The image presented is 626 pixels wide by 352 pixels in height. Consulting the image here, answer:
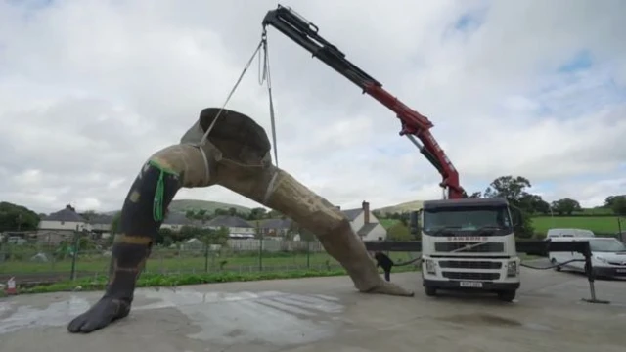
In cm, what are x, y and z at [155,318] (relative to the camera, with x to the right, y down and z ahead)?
(-275, 248, 696)

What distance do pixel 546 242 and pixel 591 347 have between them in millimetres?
5835

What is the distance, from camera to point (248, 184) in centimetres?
833

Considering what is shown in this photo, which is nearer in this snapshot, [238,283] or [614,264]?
[238,283]

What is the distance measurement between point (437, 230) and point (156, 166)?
6858 mm

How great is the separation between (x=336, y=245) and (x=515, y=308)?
14.4 feet

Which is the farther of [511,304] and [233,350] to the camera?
[511,304]

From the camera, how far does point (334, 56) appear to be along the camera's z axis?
40.5 feet

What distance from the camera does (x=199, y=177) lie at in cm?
732

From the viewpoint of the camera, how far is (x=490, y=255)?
938cm

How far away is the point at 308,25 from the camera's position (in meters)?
11.6

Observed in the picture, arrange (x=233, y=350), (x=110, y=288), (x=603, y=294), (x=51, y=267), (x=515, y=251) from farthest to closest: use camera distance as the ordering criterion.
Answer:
(x=51, y=267), (x=603, y=294), (x=515, y=251), (x=110, y=288), (x=233, y=350)

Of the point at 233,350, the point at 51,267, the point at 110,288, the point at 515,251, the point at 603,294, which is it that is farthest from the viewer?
the point at 51,267

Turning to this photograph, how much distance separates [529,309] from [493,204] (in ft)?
8.30

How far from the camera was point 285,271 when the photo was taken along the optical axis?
17219 mm

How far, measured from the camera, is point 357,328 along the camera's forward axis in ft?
21.9

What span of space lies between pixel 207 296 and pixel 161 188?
4420mm

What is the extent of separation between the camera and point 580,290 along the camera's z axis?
13.0m

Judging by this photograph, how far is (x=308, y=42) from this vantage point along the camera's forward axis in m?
12.0

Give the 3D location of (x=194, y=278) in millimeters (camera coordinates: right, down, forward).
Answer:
(-3851, 3313, 12945)

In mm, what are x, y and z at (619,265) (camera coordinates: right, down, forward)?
(12547, 3662, 16344)

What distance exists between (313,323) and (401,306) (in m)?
2.79
